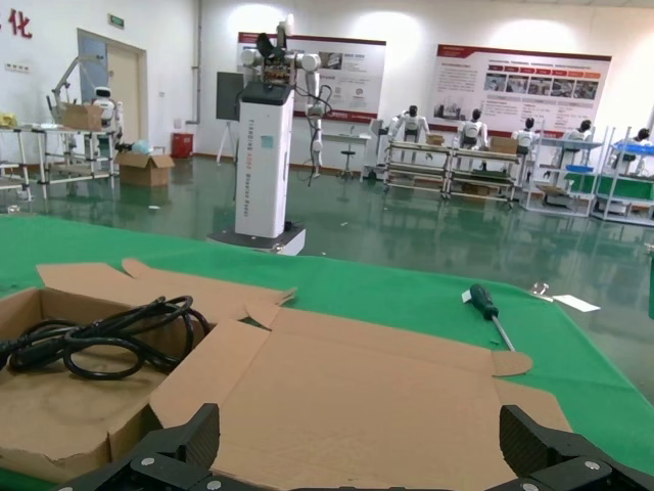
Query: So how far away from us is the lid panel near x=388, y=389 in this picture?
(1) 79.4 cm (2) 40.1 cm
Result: 2
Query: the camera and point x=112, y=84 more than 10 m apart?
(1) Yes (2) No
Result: 2
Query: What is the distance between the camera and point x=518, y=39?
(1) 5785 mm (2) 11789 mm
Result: 1
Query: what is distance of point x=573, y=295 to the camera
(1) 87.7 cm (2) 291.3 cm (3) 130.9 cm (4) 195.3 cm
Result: 2
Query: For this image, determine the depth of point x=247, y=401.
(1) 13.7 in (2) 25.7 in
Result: 1
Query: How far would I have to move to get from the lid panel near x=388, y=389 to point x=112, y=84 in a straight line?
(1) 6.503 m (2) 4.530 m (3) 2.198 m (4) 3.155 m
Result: 1
